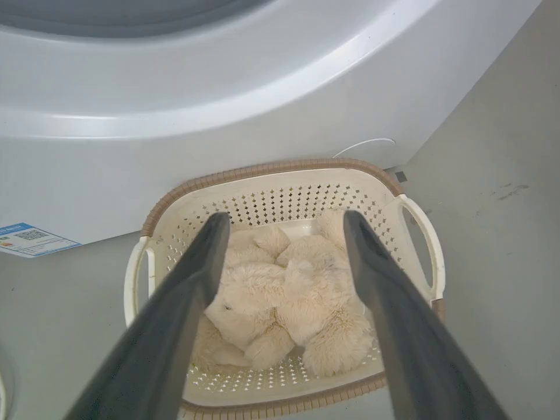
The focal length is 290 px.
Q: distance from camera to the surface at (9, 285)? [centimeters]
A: Close to 43.8 centimeters.
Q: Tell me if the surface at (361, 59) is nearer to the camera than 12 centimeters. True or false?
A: false
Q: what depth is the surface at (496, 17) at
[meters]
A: Its depth is about 0.216 meters.
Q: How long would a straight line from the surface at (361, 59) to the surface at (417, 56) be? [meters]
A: I'd say 0.056 meters.
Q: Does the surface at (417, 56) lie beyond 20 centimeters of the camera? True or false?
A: true
